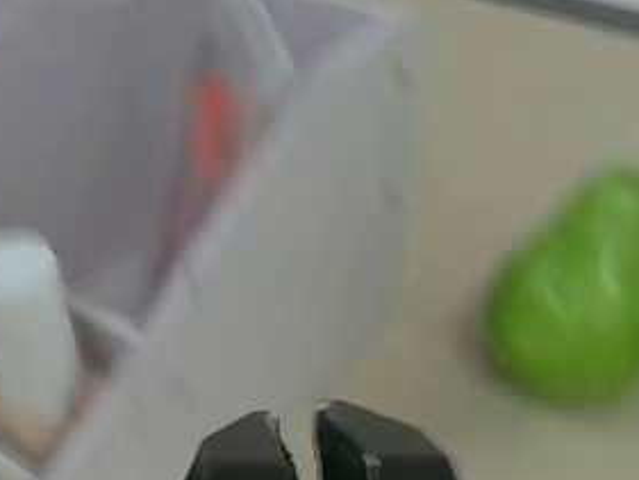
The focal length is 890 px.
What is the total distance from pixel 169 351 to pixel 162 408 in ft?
0.064

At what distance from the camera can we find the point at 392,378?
354mm

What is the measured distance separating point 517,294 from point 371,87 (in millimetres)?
91

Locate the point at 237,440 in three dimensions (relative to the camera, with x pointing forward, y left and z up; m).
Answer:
(0.085, 0.008, -0.019)

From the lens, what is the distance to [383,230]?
1.114 feet

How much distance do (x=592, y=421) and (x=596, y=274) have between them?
0.061m

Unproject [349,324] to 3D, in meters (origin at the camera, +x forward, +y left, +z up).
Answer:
(0.343, -0.011, -0.032)

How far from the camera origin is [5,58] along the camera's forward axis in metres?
0.310

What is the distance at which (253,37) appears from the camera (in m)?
0.276

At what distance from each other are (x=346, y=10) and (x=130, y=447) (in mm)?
150

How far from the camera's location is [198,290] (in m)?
0.250

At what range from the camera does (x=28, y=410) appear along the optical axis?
0.239 meters

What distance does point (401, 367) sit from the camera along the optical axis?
35.9 centimetres

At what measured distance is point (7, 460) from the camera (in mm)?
241

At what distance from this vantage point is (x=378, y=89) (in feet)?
0.974

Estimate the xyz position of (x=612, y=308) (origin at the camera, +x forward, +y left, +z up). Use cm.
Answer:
(31.4, -9.8, -2.4)
